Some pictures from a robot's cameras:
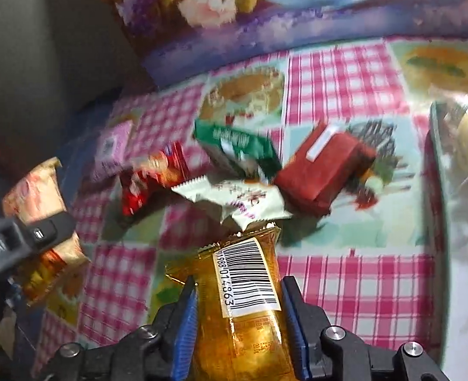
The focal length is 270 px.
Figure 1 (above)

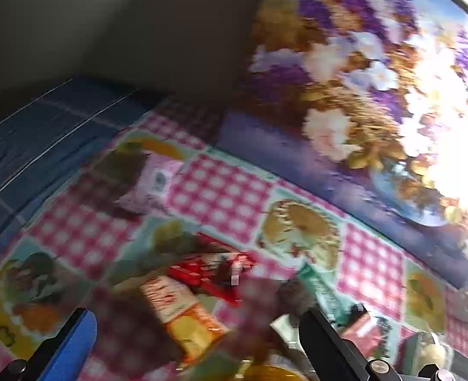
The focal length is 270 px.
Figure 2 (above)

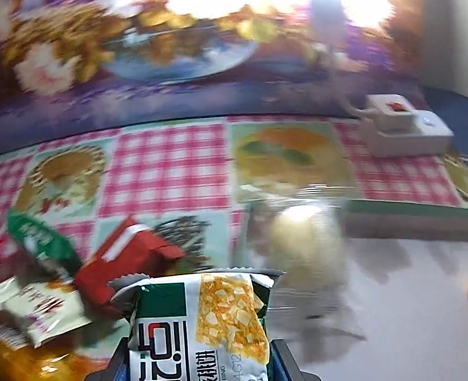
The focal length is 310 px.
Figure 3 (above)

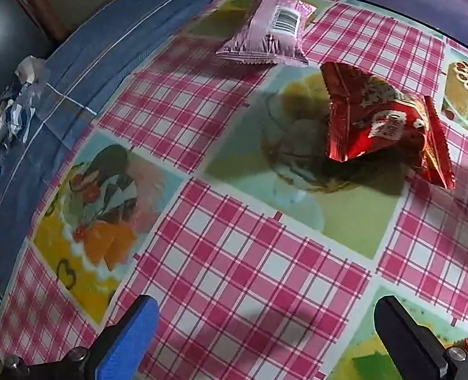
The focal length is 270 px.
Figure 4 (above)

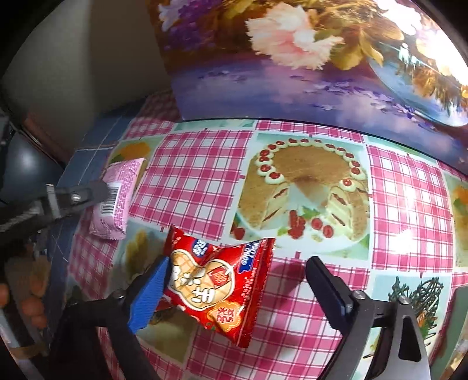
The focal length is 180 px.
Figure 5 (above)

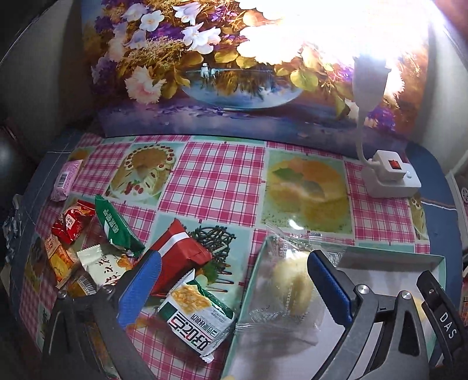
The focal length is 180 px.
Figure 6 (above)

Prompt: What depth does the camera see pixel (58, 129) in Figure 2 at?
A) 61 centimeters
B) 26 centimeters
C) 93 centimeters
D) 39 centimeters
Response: D)

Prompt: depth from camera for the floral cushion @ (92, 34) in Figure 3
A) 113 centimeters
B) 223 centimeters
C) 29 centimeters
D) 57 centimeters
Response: C)

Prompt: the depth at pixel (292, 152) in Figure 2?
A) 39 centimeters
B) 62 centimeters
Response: A)

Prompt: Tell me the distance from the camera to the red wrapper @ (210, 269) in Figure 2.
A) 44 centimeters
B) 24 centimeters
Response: B)

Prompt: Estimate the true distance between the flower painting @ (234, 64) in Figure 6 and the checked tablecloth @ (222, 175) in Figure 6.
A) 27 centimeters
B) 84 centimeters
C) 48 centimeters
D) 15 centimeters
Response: D)

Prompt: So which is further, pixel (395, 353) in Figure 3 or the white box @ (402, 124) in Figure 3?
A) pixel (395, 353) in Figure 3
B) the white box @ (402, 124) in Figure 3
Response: B)

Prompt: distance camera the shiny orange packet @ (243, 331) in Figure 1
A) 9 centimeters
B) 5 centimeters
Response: A)

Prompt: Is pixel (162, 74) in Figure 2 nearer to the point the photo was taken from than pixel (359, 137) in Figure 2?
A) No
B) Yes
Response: A)

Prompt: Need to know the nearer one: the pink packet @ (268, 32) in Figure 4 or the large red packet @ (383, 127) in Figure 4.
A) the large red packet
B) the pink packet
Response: A)

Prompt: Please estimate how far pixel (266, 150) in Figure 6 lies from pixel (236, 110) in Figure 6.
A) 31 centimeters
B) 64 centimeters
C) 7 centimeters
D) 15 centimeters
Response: C)

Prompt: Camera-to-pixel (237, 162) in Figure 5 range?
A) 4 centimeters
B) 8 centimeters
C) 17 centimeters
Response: C)

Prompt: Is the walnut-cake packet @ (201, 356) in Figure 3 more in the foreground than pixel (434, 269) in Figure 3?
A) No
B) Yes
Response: B)

